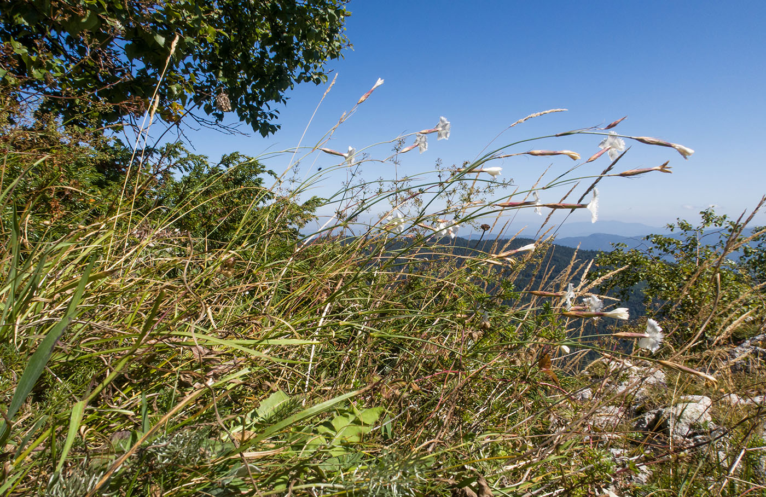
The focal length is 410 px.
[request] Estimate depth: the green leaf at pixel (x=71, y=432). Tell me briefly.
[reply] 26.7 centimeters, roughly.
